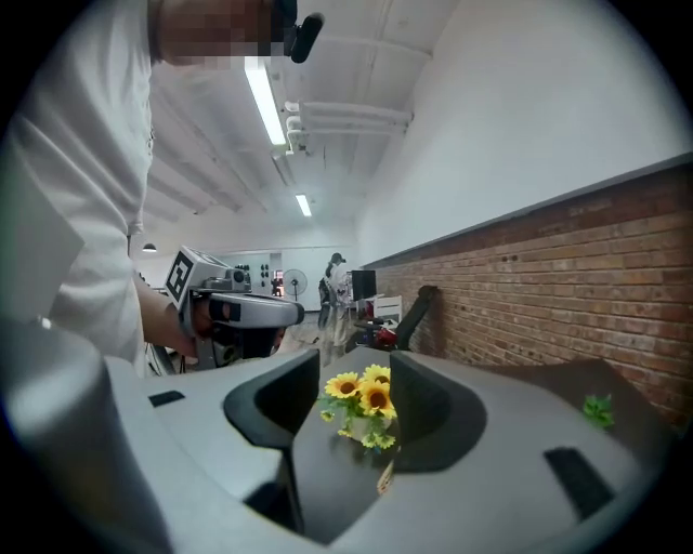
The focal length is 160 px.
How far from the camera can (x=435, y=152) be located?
1.058 meters

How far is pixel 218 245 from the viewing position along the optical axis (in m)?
4.284

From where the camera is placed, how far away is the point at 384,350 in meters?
1.455

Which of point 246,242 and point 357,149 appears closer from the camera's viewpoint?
point 357,149

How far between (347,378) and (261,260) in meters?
5.283

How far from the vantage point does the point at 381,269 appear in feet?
10.400

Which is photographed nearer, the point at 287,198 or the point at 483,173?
the point at 483,173

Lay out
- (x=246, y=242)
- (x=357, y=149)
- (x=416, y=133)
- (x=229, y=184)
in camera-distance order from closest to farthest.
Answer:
1. (x=416, y=133)
2. (x=357, y=149)
3. (x=229, y=184)
4. (x=246, y=242)

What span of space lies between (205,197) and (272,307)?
5.481 m

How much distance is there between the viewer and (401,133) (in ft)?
4.902

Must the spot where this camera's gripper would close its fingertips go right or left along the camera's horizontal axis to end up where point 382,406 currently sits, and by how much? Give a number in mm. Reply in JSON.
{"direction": "right", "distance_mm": 77}

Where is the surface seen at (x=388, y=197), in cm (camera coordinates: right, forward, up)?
(54.9, 222.4, 109.3)

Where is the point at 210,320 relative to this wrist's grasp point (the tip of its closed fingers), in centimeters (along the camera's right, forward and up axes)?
(-16.3, 5.3, -0.6)

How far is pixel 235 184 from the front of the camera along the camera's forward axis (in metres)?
3.122

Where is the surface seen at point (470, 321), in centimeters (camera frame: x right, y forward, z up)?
(89.2, 102.9, -36.8)

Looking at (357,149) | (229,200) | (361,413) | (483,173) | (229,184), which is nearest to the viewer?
(361,413)

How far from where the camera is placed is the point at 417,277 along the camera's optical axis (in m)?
1.825

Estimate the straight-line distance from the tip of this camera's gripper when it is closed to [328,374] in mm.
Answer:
619

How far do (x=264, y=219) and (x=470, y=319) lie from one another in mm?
5460

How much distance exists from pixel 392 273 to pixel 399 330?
119.2 centimetres

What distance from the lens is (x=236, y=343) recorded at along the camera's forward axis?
0.613ft

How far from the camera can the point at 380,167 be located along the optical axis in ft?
7.913

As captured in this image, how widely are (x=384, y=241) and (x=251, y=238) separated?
4185mm

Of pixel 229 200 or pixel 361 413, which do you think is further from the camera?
pixel 229 200

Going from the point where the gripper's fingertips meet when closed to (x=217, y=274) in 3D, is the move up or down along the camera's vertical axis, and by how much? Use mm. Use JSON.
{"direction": "up", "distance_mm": 51}

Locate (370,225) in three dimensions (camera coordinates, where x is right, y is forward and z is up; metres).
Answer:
(0.423, 3.289, 0.972)

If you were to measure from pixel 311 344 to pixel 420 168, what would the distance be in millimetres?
2874
